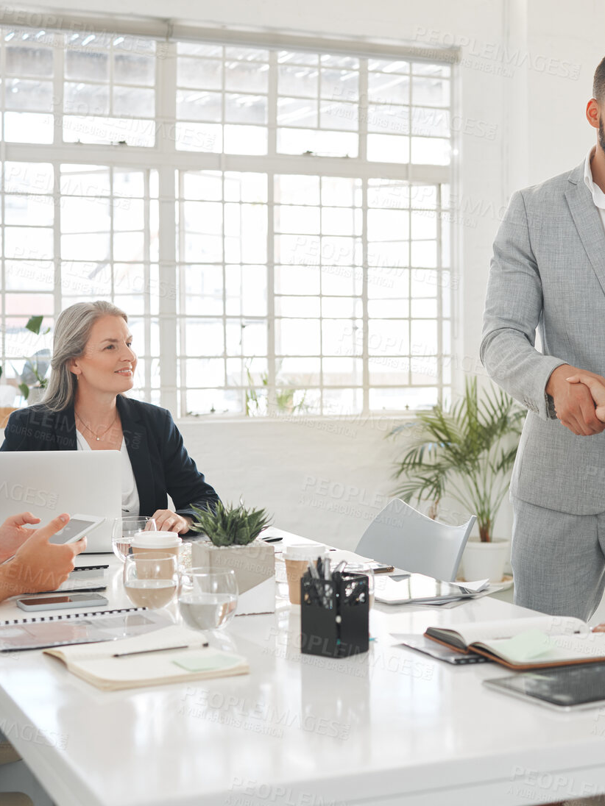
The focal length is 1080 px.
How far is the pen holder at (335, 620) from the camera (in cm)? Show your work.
Endpoints: (335, 571), (335, 657)
Real span ≈ 13.4 cm
Span in the image = 657 − 571 = 86 px
Depth = focal length × real span ÷ span in the image = 1080 × 13.4 ÷ 86 = 168.3 cm
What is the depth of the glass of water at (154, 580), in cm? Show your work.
Endpoints: (147, 552), (147, 608)
Real span ≈ 9.7 cm
Span in the image = 608 − 552 = 56 px
Depth = focal length × real span ÷ span in the image = 1080 × 9.7 ÷ 56 = 187.1 cm
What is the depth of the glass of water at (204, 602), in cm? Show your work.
Endpoints: (207, 568), (207, 629)
Real span ≈ 9.9 cm
Span in the image = 629 − 568 = 61 px
Depth = focal length × real span ÷ span in the image = 1080 × 9.9 ÷ 61 = 175.3 cm
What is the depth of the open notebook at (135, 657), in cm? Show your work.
Endpoints: (45, 651), (249, 668)
Real span ≈ 29.7 cm
Span in the image = √((249 − 45)² + (668 − 651)²) = 205 px
Depth = focal length × real span ÷ span in the image = 1080 × 29.7 ÷ 205 = 156.5 cm
